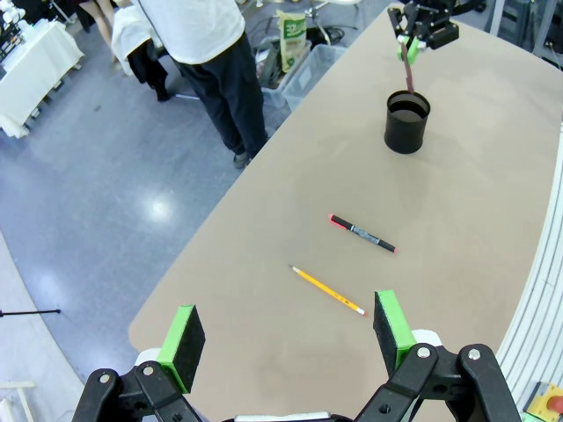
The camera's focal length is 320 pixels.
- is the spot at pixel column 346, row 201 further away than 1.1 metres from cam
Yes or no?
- No.
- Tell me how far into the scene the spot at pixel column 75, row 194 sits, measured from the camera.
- 2.10 metres.
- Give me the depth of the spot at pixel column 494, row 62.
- 0.66 metres.
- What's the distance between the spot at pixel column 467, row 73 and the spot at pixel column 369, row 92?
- 0.28 metres.
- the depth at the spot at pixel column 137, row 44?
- 1.77 metres.
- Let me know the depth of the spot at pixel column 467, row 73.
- 0.66 metres.
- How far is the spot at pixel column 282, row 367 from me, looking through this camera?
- 0.49 metres.
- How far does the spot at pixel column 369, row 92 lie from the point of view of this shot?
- 0.69 metres.
